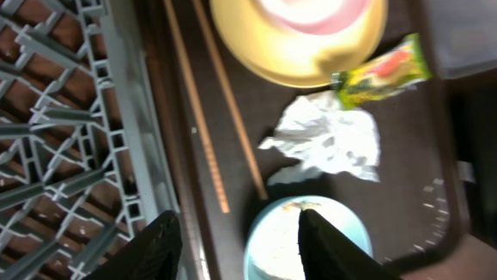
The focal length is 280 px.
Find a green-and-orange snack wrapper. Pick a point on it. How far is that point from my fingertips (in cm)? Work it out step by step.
Where the fingertips would meet: at (233, 224), depth ≈ 9.5 cm
Green-and-orange snack wrapper: at (397, 70), depth ≈ 30.8 cm
Ahead = object depth - fingertip depth = 30.8 - 9.5 = 21.3 cm
Right of the fingertips ≈ 18.0 cm
Down from the fingertips ≈ -9.6 cm
Straight-line distance = √(ahead² + right² + down²) = √(21.3² + 18.0² + (-9.6)²) = 29.5 cm
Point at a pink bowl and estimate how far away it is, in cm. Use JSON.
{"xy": [342, 18], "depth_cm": 26.9}
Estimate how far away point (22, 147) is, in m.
0.243
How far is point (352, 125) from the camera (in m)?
0.282
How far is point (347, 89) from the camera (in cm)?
27.3
